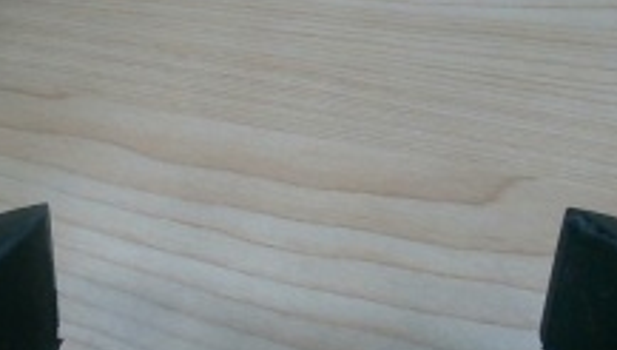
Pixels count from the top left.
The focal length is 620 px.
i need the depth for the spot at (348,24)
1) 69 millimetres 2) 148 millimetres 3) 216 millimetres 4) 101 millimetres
3
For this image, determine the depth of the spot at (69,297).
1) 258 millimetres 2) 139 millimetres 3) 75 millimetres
2
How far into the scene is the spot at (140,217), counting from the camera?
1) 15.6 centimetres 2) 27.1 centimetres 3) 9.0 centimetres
1
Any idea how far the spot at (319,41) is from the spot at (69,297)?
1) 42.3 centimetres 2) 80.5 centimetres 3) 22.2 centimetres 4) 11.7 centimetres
4
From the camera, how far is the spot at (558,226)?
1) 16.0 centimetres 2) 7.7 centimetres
1
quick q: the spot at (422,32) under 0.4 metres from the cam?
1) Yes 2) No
1
